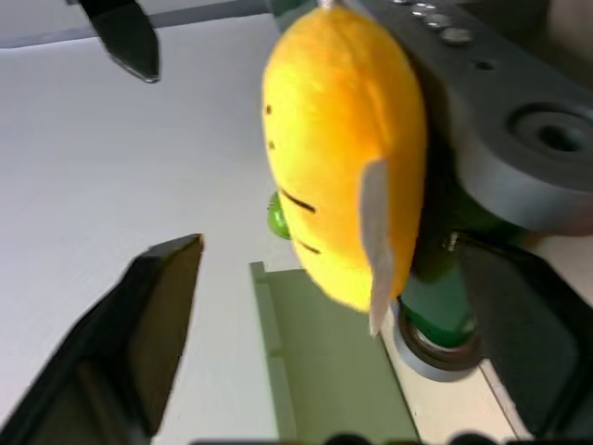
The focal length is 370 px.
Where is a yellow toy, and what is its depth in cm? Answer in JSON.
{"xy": [345, 130], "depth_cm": 8.4}
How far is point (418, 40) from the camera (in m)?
0.10
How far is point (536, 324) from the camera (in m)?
0.07
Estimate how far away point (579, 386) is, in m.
0.06
